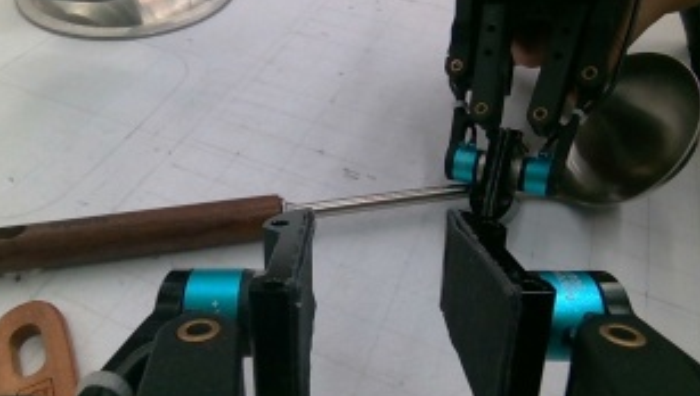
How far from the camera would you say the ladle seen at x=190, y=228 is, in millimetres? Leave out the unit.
191

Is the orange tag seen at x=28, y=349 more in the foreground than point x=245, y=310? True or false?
False.

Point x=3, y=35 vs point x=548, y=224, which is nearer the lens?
point x=548, y=224

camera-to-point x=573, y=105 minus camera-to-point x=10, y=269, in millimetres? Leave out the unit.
29

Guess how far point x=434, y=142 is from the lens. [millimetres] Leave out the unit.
258

